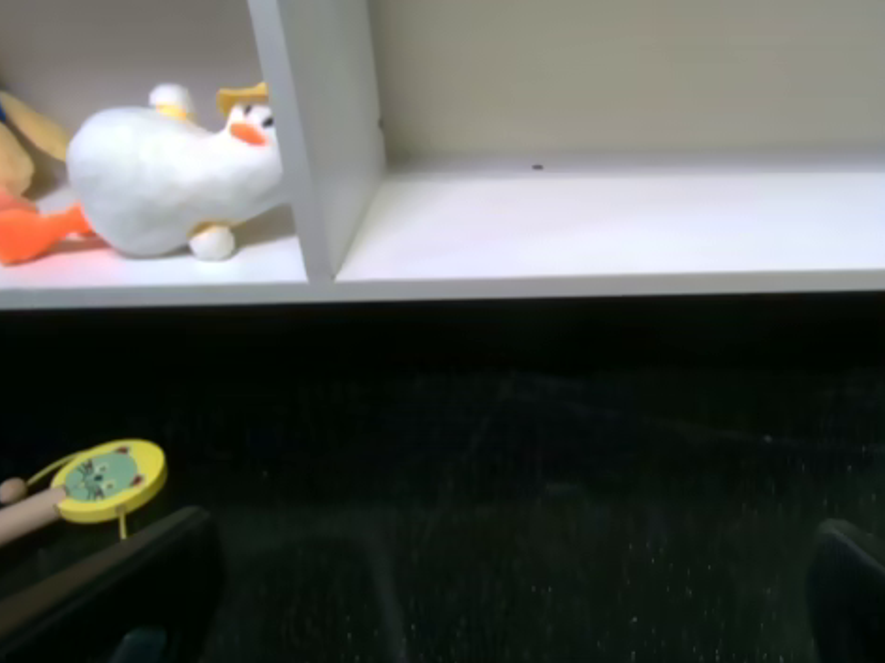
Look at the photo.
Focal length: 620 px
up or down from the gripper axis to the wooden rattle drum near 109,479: Down
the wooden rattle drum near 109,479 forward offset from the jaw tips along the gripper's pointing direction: 6in
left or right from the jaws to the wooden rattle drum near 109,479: Left
